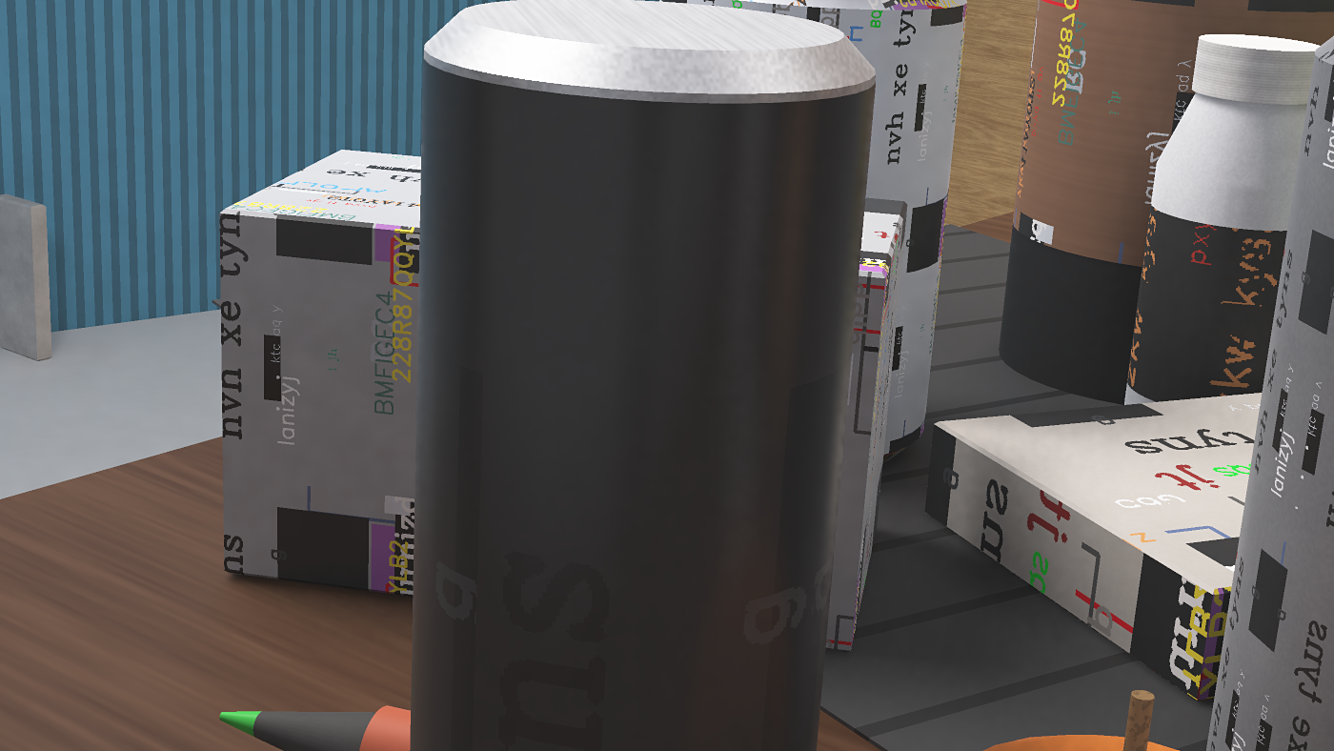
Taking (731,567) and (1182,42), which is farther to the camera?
(1182,42)

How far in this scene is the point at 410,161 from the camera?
16.75 inches

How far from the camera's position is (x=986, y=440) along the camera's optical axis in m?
0.430

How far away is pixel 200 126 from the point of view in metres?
3.760

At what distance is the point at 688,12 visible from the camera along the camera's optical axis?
0.236 m

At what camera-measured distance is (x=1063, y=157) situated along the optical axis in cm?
53.6

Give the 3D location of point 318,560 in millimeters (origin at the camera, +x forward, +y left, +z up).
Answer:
(388, 71, -38)

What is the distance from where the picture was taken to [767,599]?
224 mm

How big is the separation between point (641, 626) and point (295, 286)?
175mm

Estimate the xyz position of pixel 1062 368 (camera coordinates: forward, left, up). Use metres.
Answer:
(0.548, -0.113, 0.002)

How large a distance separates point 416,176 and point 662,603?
0.211m

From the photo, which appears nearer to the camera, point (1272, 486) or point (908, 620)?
point (1272, 486)

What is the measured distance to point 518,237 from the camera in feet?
0.684

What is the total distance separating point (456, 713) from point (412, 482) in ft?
0.500

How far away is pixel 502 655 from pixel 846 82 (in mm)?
77

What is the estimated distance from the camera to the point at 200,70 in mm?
3728

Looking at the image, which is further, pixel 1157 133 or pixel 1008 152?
pixel 1008 152
